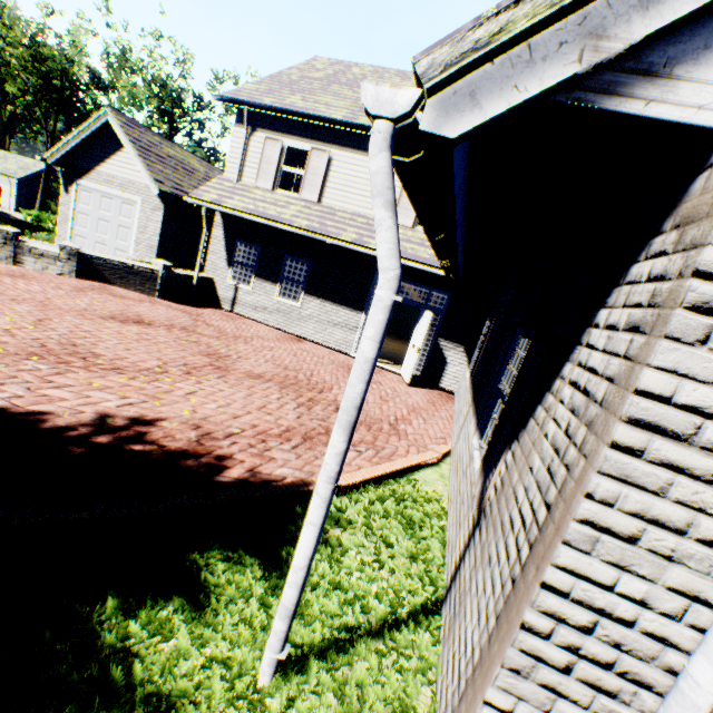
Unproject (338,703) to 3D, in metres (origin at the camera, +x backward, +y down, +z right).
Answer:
(-2.18, 2.12, -0.11)

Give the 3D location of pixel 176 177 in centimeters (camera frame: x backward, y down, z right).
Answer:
(-1436, -720, -725)

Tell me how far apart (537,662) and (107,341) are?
727cm

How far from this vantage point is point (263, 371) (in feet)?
25.4

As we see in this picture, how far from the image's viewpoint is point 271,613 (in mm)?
2531

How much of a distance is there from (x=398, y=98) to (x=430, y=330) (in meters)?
16.9

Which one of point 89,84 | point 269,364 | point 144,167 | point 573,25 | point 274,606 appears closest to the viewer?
point 573,25

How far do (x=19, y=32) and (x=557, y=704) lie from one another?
44.9 m

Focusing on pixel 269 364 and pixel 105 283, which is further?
pixel 105 283

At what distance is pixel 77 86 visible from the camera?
2822 cm

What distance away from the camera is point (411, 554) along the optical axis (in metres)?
3.56

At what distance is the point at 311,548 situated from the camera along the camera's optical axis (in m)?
1.96

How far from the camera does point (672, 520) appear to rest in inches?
55.4

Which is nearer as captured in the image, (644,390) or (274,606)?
(644,390)

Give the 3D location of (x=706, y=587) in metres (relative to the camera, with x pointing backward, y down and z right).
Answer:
(-1.41, 0.91, 1.38)

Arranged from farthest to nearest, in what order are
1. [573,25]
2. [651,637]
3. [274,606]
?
[274,606], [651,637], [573,25]

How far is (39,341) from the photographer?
18.0ft

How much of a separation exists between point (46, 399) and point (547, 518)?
5.09 m

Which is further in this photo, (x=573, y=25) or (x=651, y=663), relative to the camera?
(x=651, y=663)

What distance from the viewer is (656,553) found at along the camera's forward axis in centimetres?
144

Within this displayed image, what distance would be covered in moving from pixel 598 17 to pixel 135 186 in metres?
16.5

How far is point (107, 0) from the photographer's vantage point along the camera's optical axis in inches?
1292

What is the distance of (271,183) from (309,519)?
12497mm
